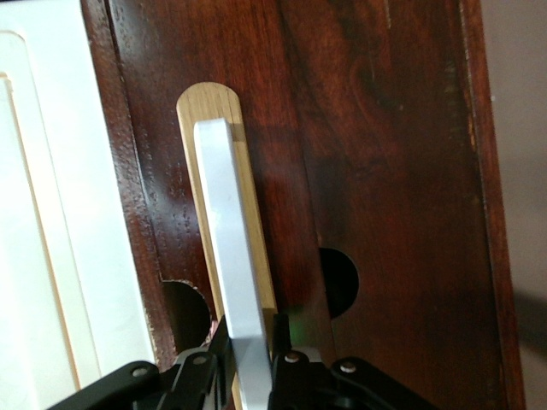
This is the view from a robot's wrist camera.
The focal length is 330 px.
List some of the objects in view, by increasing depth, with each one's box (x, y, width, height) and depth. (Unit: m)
- light wooden stick: [177, 82, 99, 246], 0.161 m
- white panel door: [0, 0, 153, 409], 0.171 m

